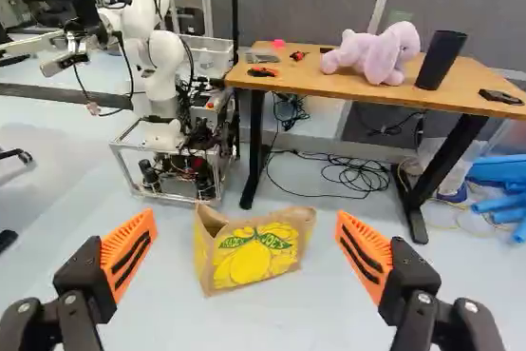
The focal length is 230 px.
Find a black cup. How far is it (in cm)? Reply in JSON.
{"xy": [448, 42], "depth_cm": 66.3}
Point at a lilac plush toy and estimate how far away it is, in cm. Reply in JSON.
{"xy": [379, 56], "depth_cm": 72.9}
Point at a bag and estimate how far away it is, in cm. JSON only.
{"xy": [237, 253], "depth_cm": 88.8}
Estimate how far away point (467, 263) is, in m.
1.026
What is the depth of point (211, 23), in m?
1.256
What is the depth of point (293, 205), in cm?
128.3
